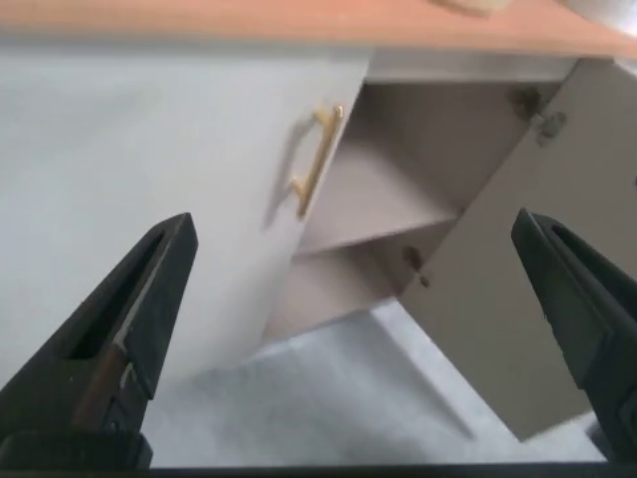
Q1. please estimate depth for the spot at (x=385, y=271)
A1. 105.3 cm or so.

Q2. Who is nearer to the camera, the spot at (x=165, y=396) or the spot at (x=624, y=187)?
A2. The spot at (x=624, y=187) is closest.

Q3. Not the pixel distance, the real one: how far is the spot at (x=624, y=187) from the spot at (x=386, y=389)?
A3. It comes to 65.0 cm.

